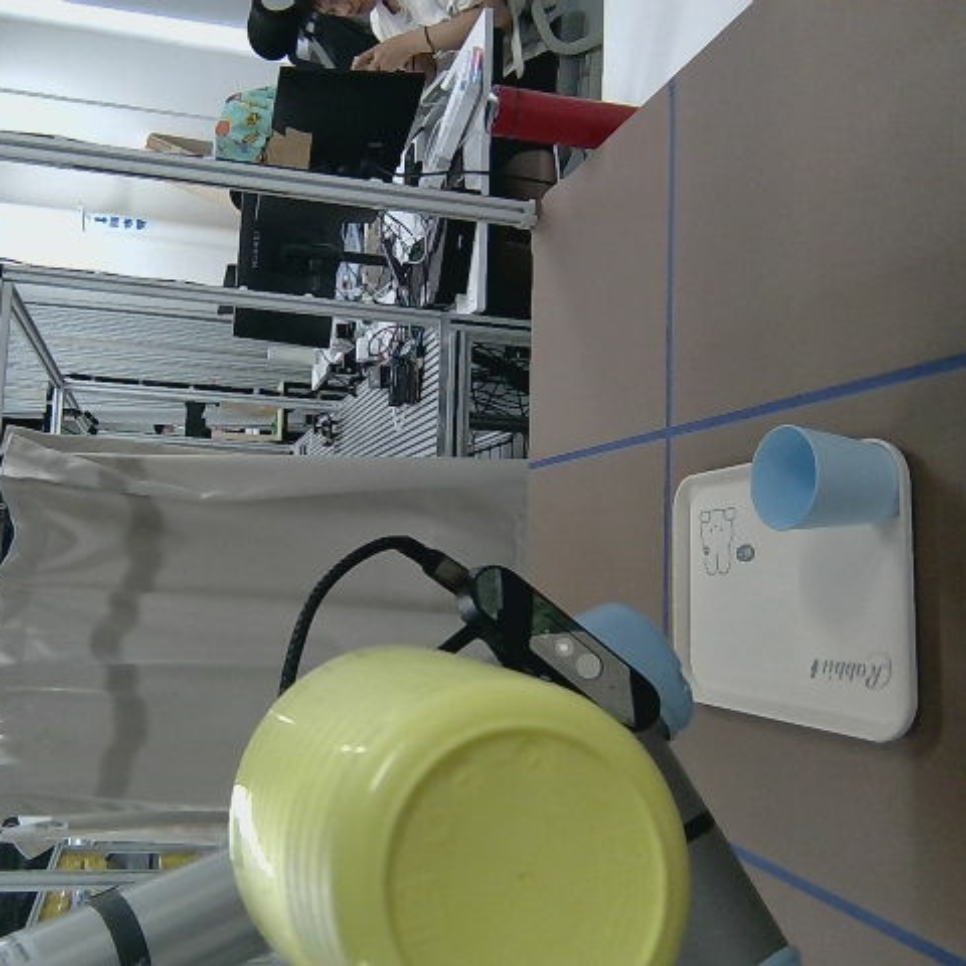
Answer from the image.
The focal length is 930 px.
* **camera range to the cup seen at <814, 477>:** 67 cm
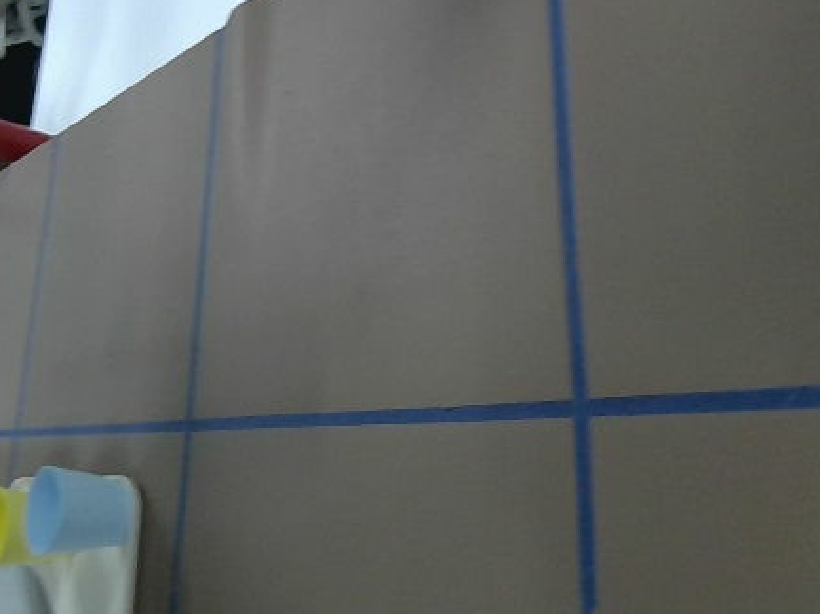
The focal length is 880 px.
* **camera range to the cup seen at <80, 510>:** 76 cm
